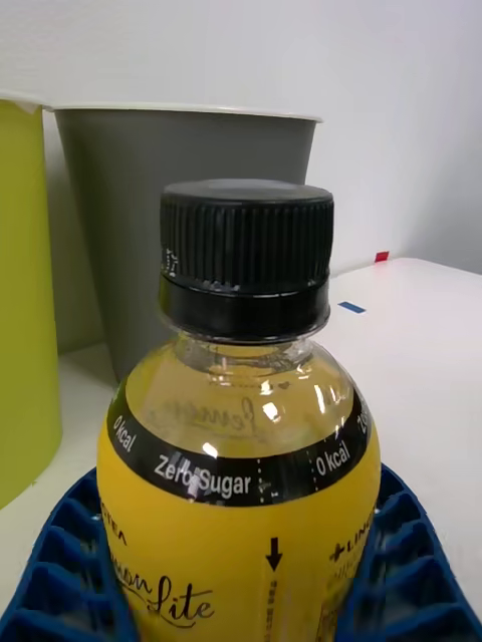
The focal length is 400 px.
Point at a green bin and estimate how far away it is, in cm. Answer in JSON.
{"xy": [25, 301], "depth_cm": 21.9}
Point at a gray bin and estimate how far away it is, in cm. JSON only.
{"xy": [126, 221], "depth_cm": 26.2}
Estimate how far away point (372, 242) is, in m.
0.719
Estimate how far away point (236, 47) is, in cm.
41.5
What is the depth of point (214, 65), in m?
0.407
